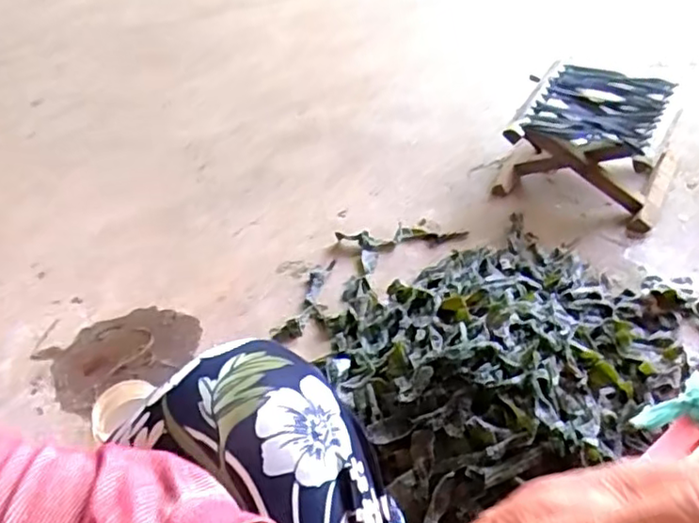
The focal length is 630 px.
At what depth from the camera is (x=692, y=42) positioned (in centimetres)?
138.8

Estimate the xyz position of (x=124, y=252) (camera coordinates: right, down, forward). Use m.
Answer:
(-0.367, -0.015, 1.037)

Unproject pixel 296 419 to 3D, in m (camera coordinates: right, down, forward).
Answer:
(-0.023, 0.070, 0.278)

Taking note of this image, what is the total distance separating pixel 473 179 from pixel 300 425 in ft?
2.941

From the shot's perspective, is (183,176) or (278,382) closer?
(278,382)

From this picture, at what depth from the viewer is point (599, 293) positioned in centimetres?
84.0

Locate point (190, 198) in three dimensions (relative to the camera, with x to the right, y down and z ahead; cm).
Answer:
(-28.7, -11.5, 114.5)

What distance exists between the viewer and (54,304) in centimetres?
96.6

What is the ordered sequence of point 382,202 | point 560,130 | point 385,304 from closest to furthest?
point 385,304, point 560,130, point 382,202

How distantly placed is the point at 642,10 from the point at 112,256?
1.256 meters

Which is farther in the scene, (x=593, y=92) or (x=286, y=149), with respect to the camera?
(x=286, y=149)

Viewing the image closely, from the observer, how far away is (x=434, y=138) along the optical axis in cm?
122.4

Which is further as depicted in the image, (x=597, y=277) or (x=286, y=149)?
(x=286, y=149)

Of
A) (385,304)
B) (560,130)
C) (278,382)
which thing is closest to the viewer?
(278,382)

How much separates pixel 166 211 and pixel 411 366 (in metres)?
0.592

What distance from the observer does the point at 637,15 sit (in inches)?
55.59

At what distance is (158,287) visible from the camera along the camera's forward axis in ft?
3.242

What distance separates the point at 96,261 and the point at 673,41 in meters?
1.315

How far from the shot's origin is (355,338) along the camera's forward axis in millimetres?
848

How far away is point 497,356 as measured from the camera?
67.2 cm

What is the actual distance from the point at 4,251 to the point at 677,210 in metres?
1.126

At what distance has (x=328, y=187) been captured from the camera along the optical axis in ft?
3.710

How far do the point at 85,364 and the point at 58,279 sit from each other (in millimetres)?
177
